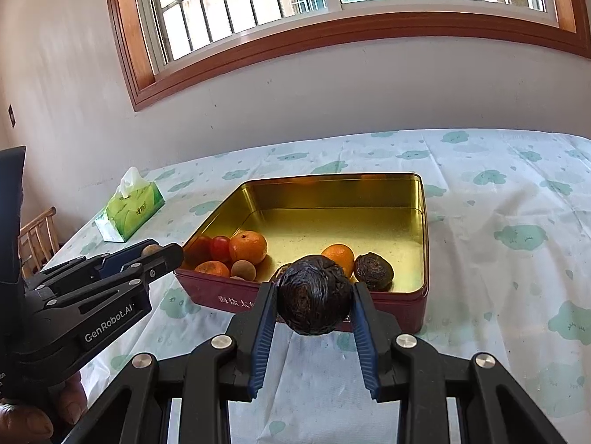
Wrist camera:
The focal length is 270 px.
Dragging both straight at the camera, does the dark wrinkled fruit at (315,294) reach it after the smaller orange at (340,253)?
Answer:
no
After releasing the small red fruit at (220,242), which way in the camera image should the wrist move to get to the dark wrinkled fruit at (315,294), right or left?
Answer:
right
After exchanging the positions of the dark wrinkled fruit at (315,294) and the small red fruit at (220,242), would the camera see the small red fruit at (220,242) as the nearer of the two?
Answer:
yes
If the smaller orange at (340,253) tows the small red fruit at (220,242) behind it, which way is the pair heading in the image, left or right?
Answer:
right
